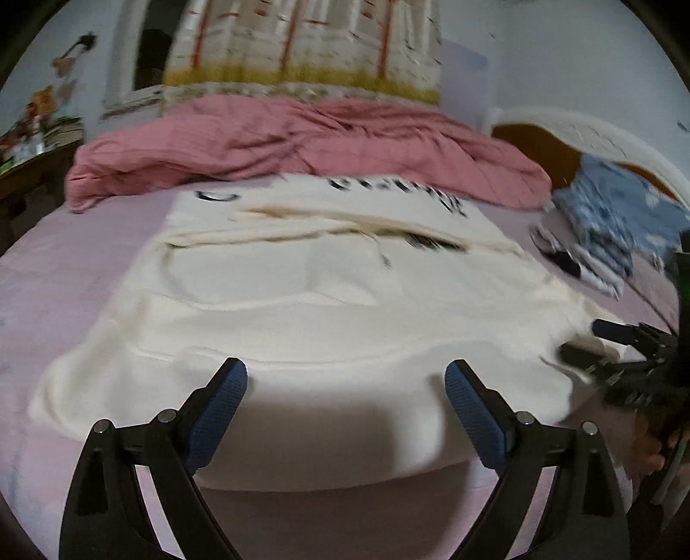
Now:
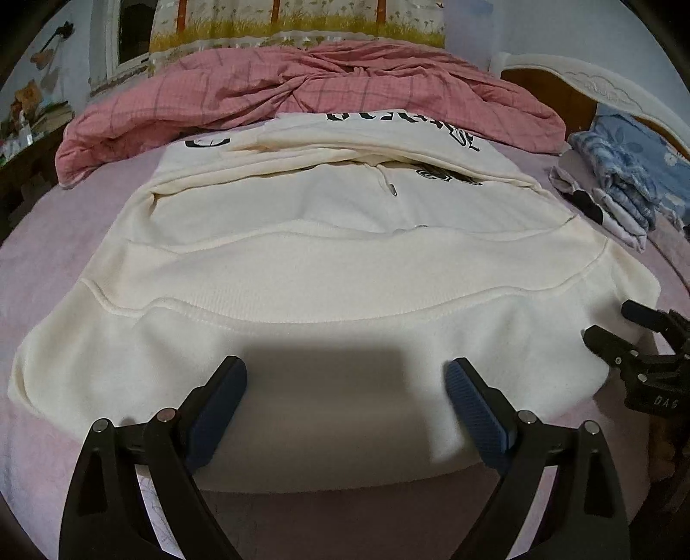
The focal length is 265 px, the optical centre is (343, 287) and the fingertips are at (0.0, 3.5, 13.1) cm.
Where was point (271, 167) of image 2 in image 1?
[277, 233]
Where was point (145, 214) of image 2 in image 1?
[162, 264]
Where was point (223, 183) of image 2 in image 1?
[233, 243]
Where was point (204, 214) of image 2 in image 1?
[217, 272]
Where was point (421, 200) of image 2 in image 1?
[411, 270]
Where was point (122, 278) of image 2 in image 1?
[146, 323]
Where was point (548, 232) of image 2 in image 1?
[525, 295]
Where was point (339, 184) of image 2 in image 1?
[338, 254]
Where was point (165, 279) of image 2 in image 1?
[190, 330]
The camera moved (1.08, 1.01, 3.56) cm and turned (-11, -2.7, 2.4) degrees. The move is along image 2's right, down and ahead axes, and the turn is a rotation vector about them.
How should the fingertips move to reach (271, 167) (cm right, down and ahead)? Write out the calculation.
Match in image 1: (277, 233)
Lens distortion: too large to triangulate
Depth ≈ 27.1 cm
Right of the camera ≈ -8.2 cm
Down from the camera ≈ -13.6 cm
Offset = (right, down, depth) − fingertips = (-8.2, -13.6, 27.1) − (0.0, 3.5, 13.1) = (-8.2, -17.1, 14.0) cm
Between the fingers? no
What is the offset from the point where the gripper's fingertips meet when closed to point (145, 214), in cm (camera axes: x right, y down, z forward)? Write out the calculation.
Match in image 1: (162, 264)
Lens distortion: too large to triangulate
Depth ≈ 20.4 cm
Right of the camera ≈ -19.9 cm
Down from the camera ≈ -7.3 cm
Offset = (right, down, depth) − fingertips = (-19.9, -7.3, 20.4) − (0.0, 3.5, 13.1) = (-19.9, -10.8, 7.3) cm
Between the fingers? no
